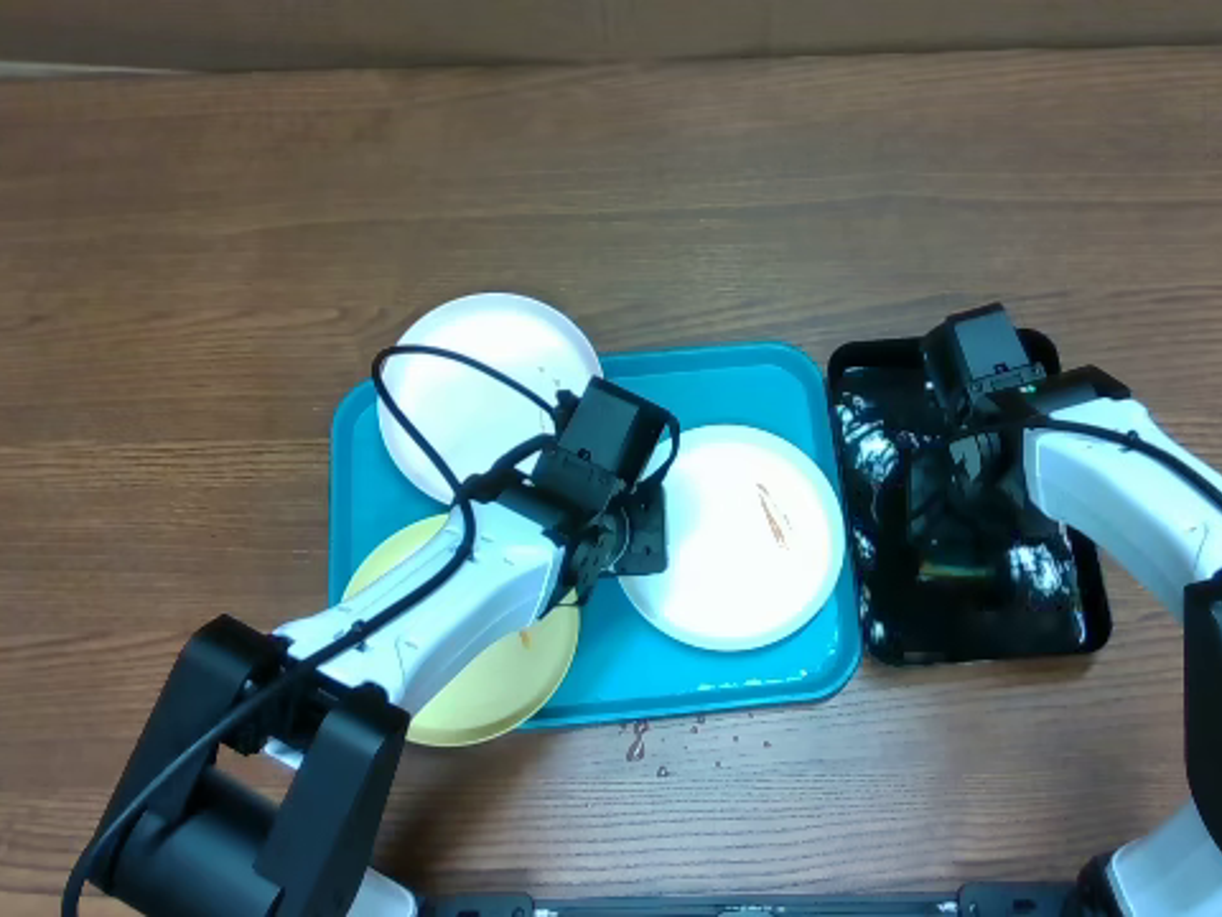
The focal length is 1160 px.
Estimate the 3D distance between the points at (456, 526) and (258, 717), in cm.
14.8
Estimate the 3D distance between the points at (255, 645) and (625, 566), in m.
0.379
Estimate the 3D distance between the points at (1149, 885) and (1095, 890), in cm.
7.4
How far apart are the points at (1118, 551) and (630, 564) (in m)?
0.344
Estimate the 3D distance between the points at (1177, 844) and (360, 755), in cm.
41.8
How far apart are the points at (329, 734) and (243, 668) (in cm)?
4.4
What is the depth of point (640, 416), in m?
0.707
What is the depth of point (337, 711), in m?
0.445
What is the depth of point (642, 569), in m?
0.813
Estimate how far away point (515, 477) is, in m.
0.658
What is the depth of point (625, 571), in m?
0.815
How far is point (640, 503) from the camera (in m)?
0.816
